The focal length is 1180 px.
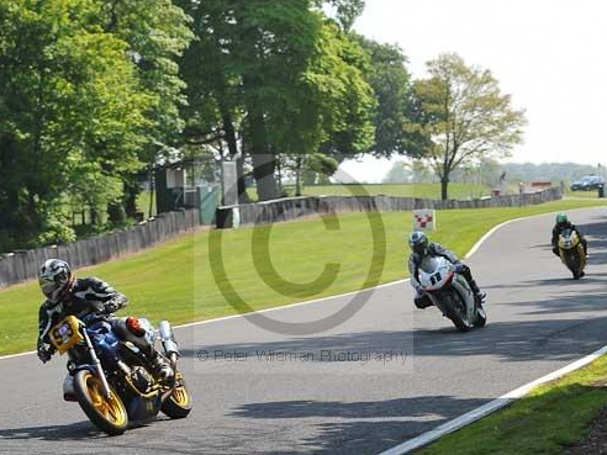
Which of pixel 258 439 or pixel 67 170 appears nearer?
pixel 258 439

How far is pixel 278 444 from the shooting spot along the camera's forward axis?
10.0 m

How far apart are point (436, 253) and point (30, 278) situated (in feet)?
73.7

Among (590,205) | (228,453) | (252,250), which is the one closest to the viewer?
(228,453)

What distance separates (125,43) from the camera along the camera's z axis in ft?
168

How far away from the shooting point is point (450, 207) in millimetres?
76827

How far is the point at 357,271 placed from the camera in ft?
118

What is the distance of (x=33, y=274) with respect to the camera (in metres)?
37.9

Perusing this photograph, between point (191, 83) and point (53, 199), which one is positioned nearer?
point (53, 199)

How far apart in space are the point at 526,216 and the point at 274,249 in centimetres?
2050

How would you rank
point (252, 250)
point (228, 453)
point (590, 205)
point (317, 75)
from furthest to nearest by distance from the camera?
point (590, 205), point (317, 75), point (252, 250), point (228, 453)

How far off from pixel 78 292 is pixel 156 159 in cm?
5255

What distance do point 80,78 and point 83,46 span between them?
131 cm

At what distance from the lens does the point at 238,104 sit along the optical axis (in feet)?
199

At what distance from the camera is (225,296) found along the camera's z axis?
30163 millimetres

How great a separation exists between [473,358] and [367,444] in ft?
18.2

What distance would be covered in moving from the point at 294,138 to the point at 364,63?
1116 centimetres

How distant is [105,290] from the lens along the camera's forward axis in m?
11.3

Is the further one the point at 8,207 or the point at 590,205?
the point at 590,205

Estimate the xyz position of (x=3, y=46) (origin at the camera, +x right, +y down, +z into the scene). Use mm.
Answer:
(-12172, -7343, 47906)

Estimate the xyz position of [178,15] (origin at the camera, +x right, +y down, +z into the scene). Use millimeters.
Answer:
(-6029, -10209, 56968)

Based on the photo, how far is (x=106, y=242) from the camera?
4316 centimetres

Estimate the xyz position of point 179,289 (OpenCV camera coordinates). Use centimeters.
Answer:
(-355, 177, 3368)
